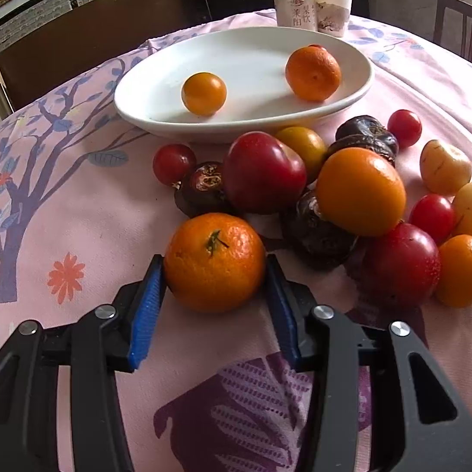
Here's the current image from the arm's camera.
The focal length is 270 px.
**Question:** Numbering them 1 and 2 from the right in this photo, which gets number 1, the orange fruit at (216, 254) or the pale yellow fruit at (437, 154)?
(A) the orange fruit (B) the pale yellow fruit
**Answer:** B

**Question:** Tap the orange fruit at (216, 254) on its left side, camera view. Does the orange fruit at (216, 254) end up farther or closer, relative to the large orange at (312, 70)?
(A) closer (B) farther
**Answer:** A

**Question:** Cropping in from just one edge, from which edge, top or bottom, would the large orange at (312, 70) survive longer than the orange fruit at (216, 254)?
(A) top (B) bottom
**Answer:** B

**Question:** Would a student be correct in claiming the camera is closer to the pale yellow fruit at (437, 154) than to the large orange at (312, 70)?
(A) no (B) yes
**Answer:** B

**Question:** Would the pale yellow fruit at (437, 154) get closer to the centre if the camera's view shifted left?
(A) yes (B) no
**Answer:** B

